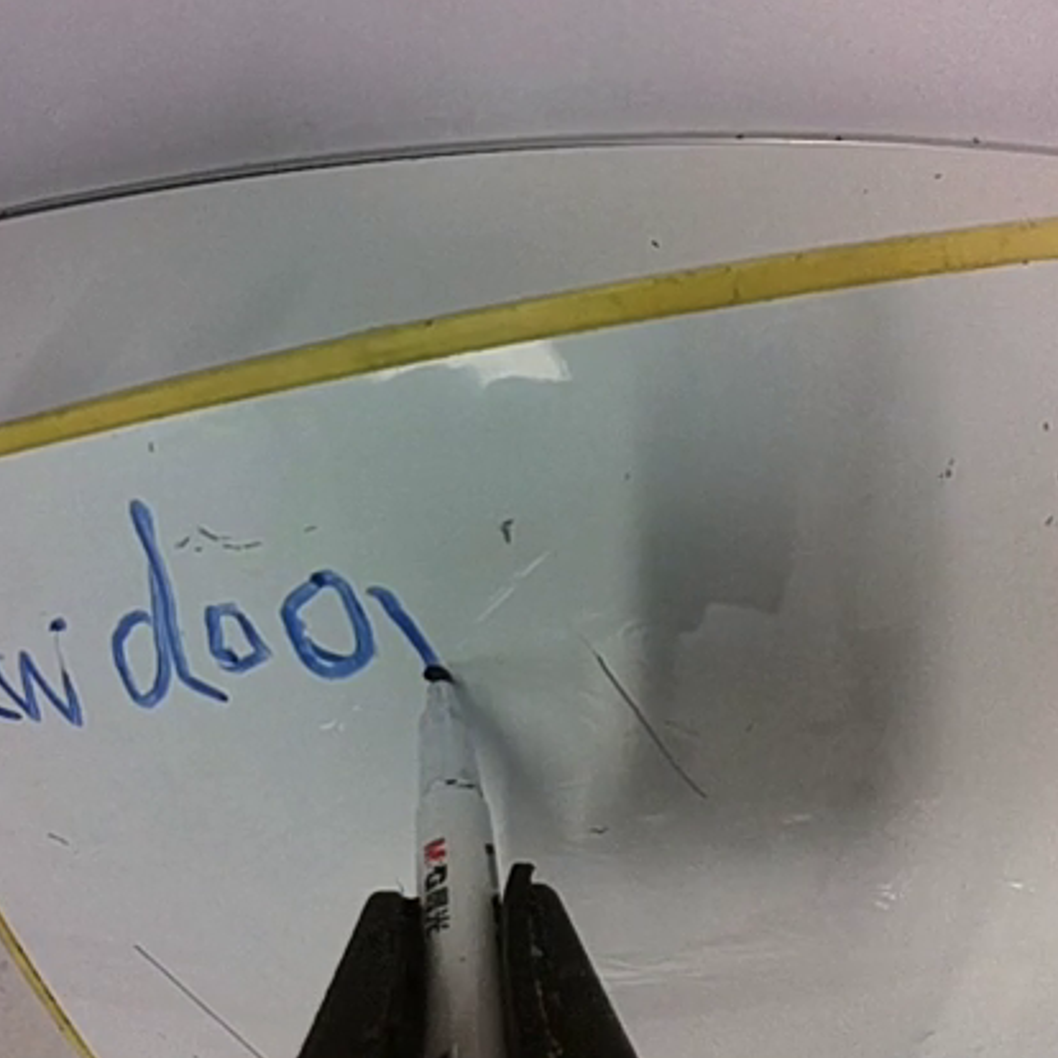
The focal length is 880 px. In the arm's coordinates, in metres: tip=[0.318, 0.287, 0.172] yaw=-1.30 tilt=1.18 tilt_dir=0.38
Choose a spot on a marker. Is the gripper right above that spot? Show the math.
Marker: at (453, 801)
Going straight down, the gripper lands at: (617, 1036)
Offset right in the picture ≈ -0.004 m
Offset up in the picture ≈ 0.019 m
Picture right, in the arm's axes = (cos(yaw), sin(yaw)) = (cos(-1.30), sin(-1.30)) = (0.267, -0.964)
Picture up, in the arm's axes = (-sin(yaw), cos(yaw)) = (0.964, 0.267)
Move = offset right × picture right + offset up × picture up = -0.004 × (0.267, -0.964) + 0.019 × (0.964, 0.267) = (0.017, 0.009) m
Target = tip + move = (0.318, 0.287) + (0.017, 0.009) = (0.335, 0.296) m
Length of the move = √(0.017² + 0.009²) = 0.019 m
Lined up (within 0.02 m)? 0.019 < 0.02, so yes
